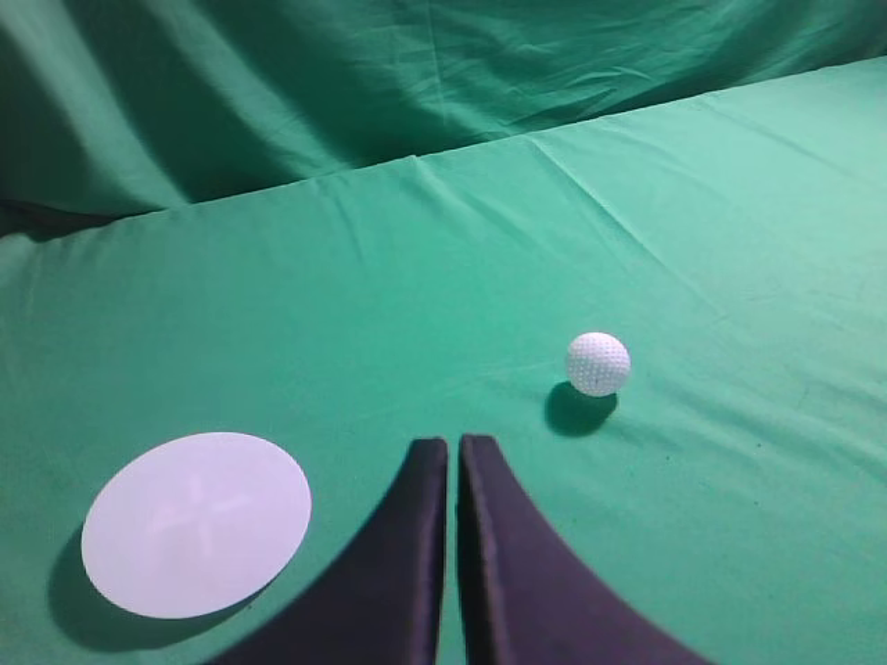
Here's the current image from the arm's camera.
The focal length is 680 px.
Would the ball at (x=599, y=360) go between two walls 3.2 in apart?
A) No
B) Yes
B
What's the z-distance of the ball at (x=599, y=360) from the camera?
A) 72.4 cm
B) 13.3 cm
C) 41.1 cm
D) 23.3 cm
C
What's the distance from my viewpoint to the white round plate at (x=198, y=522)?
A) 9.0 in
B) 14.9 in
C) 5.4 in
B
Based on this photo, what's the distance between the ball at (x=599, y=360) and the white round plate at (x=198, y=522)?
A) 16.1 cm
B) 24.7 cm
B
